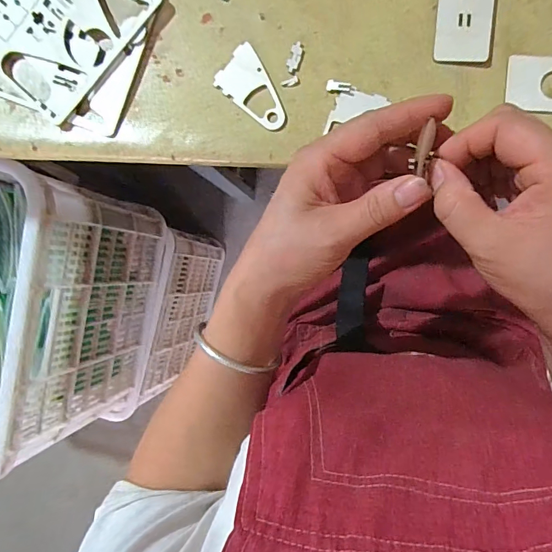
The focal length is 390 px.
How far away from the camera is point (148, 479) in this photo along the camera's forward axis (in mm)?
297

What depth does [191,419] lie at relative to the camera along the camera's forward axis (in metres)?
0.288

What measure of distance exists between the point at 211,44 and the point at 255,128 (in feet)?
0.271

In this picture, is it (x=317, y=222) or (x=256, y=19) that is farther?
(x=256, y=19)

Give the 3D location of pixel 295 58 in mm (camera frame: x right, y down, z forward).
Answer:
(21, -186, 357)

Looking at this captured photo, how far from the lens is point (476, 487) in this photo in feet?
0.609

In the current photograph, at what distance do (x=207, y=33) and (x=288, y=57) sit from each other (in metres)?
0.075

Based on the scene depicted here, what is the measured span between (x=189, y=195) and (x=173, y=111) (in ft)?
2.697

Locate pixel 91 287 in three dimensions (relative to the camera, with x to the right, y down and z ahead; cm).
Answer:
(-27.6, 2.2, 66.2)

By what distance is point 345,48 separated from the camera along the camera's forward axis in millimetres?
352

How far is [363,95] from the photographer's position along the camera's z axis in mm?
344

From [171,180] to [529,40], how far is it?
96.4 cm

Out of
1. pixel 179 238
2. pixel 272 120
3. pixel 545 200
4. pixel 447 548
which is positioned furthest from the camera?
pixel 179 238

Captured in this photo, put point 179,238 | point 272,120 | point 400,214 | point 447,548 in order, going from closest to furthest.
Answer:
point 447,548 → point 400,214 → point 272,120 → point 179,238

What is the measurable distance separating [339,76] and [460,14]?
11.2 cm

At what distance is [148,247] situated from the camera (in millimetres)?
814

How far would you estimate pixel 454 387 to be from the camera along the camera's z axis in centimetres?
25.6

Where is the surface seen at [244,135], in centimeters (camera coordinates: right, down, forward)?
(-2.4, -12.1, 36.2)

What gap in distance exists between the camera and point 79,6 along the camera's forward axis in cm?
39.5

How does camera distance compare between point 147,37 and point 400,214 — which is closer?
point 400,214

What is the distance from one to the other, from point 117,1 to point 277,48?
0.481ft

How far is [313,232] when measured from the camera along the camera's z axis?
0.242 meters

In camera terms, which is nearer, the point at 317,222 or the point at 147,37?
the point at 317,222
